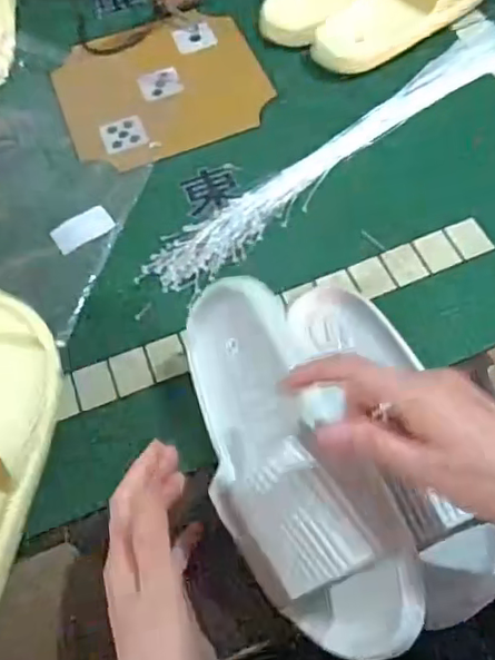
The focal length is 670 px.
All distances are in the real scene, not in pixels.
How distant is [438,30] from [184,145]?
30.8 centimetres

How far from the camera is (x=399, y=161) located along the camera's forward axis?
62.7cm

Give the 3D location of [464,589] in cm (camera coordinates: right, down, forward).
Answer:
(13.6, 16.3, 40.5)

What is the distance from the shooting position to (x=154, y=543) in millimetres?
367

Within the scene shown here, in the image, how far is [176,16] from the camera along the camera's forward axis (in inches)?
31.46

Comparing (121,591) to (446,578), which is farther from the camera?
(446,578)

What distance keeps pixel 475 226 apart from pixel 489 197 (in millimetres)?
40

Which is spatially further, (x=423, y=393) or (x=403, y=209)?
(x=403, y=209)

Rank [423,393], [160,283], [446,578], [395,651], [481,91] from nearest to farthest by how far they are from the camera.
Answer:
[423,393], [395,651], [446,578], [160,283], [481,91]

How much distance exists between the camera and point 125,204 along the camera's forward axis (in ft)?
2.137

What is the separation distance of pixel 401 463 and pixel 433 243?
305mm

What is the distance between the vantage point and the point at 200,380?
479 millimetres

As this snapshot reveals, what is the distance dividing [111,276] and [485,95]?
0.407m

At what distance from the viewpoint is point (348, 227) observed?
0.604 m

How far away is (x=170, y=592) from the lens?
35.8 centimetres

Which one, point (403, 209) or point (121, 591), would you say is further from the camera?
point (403, 209)

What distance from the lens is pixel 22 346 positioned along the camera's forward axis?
493 millimetres

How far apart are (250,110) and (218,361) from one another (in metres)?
0.336

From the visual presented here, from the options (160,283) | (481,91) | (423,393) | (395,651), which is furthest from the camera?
(481,91)

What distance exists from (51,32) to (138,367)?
486mm

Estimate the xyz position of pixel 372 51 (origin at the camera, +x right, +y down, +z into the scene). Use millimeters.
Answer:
(136, -301, 724)

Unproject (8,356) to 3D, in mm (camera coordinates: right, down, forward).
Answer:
(-169, 19, 486)

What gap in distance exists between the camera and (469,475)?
0.306 meters
